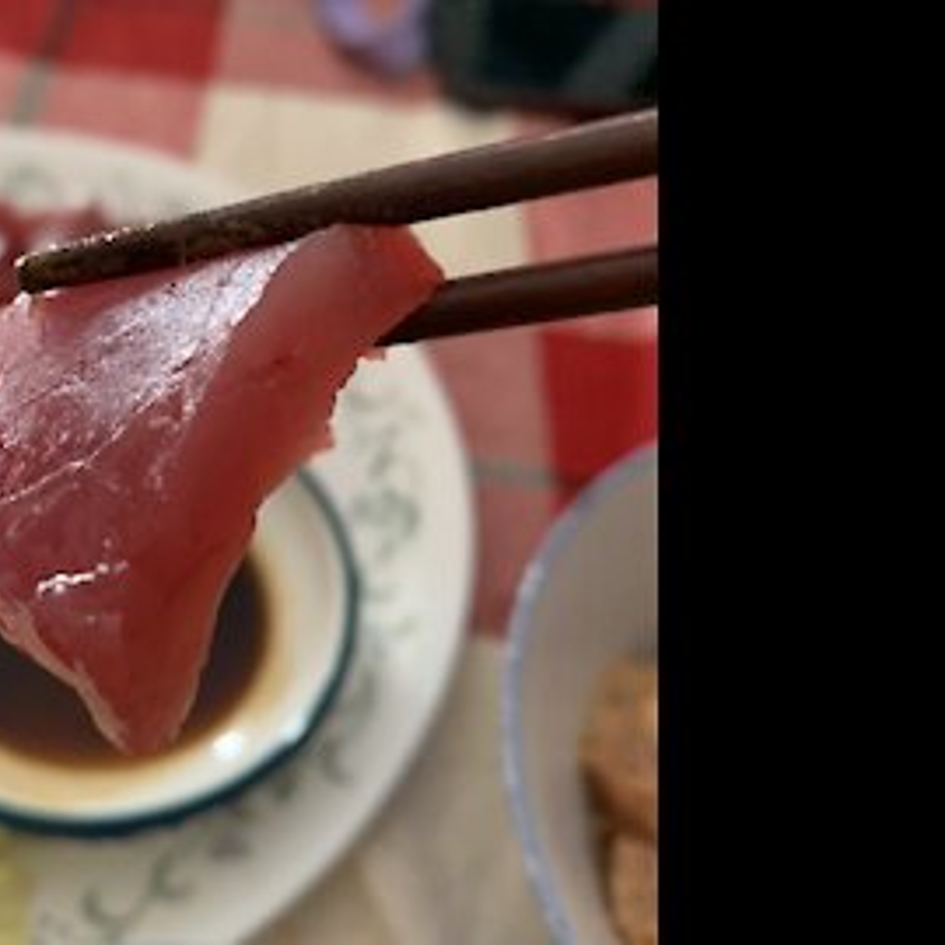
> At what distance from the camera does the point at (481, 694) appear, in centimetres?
42.6 cm
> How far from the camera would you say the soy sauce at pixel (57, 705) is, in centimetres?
42.3 cm
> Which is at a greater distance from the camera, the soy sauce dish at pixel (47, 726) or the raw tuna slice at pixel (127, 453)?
the soy sauce dish
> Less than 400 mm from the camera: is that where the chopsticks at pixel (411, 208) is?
yes
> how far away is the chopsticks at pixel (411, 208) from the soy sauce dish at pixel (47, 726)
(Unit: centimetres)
15.9 cm
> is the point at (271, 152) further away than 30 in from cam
no
